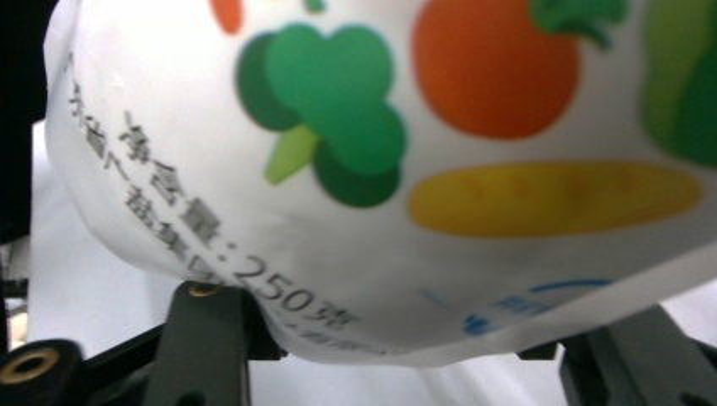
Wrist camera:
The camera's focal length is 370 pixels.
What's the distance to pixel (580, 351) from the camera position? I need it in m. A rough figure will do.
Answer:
0.06 m
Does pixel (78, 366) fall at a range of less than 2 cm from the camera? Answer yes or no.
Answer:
no
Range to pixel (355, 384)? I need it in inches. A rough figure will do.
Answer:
5 in
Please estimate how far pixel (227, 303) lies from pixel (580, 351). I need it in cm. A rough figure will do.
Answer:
6 cm
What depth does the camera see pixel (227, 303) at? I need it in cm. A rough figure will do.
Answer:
7 cm
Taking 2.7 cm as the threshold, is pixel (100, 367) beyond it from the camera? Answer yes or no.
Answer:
yes
